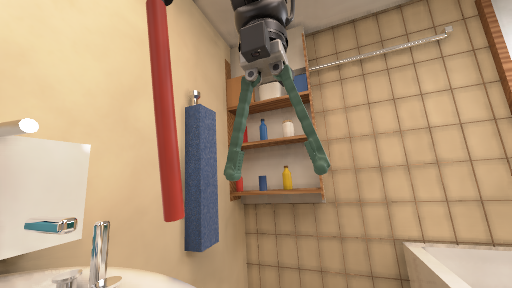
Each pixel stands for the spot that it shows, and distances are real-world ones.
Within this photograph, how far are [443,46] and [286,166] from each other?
1.559 m

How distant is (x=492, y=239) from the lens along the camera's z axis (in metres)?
1.213

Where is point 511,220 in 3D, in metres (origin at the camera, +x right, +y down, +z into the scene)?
(1.653, 0.495, 1.207)

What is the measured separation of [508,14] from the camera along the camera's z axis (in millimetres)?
1336

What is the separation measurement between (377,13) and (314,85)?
2.723 ft

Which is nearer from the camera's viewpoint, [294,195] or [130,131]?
[130,131]

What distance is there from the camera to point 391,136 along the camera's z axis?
1512 millimetres

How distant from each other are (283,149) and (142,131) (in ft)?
3.849

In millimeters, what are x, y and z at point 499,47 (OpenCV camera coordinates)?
(1714, -679, 1314)

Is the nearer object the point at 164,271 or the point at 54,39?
the point at 54,39

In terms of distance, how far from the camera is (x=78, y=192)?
53.4 cm

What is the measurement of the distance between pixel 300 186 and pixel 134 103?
1.360 m

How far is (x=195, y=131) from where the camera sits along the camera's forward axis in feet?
3.870

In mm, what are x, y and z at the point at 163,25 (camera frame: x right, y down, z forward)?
(-99, -126, 199)

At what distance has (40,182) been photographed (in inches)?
18.37

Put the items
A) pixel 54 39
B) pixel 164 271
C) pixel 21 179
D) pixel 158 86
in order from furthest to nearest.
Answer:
pixel 164 271
pixel 54 39
pixel 21 179
pixel 158 86

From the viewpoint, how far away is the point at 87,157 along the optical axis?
56.5 centimetres

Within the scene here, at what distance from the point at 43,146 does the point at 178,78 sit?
85.5 cm

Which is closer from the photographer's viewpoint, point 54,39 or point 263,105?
point 54,39

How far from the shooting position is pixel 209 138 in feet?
4.100

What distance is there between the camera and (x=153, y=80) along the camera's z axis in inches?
7.58

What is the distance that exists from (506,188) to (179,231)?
2.113m

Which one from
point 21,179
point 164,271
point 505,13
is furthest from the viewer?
point 505,13
